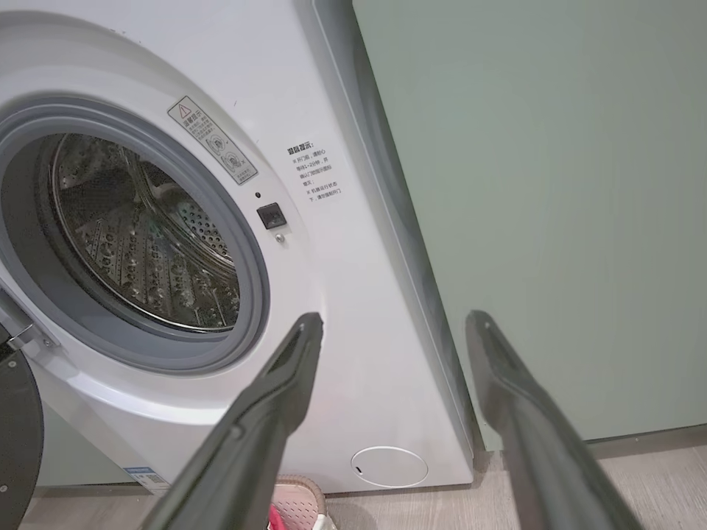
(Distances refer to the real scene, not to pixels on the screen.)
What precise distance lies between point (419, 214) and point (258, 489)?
0.959ft

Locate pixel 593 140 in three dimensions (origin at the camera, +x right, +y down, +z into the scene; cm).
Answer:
(19.2, -10.0, 27.5)

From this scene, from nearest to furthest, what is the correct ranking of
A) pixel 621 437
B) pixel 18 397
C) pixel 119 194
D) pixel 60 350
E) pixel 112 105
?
pixel 112 105 < pixel 621 437 < pixel 18 397 < pixel 60 350 < pixel 119 194

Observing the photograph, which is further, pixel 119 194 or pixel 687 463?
pixel 119 194

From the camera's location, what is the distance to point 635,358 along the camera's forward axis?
1.175ft

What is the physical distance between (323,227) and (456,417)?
30.6cm

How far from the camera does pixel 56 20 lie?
310 mm

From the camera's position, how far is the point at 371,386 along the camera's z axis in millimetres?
430

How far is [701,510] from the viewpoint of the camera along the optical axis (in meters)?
0.37

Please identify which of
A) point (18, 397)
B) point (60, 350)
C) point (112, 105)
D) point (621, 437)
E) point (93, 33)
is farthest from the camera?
point (60, 350)

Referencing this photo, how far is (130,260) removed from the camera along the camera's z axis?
29.13 inches

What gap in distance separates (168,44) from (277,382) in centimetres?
31.2

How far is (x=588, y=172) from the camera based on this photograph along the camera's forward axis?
286 millimetres

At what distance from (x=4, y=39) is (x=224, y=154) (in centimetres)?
20.5

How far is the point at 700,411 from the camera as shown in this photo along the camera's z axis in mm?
375

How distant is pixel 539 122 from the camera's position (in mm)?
278

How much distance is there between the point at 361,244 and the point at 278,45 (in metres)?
0.17

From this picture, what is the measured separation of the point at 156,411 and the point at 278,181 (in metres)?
0.42

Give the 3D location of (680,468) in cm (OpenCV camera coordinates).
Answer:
(45.4, 28.2, 42.3)

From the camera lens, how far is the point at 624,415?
39.7cm

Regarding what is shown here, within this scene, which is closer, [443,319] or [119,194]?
[443,319]

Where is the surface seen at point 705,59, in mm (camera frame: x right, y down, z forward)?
(253, -150, 236)

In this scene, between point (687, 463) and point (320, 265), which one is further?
point (687, 463)
